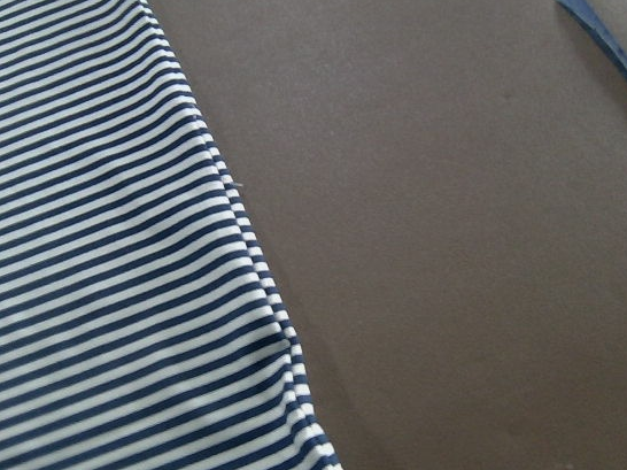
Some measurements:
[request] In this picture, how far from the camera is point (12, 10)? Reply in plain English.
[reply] About 23.3 centimetres from the camera.
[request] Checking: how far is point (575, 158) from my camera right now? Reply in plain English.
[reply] About 19.5 centimetres.
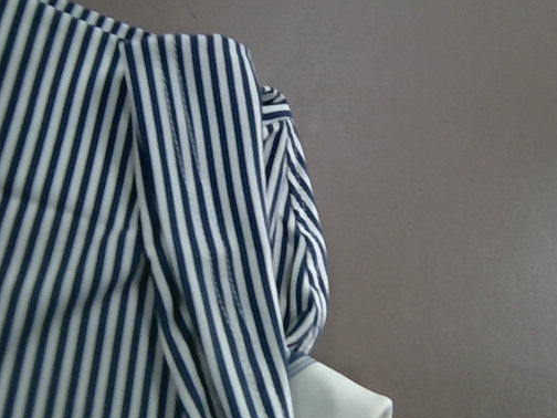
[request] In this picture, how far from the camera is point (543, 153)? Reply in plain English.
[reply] About 30.8 centimetres from the camera.
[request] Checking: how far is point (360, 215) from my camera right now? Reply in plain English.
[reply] About 24.4 centimetres.
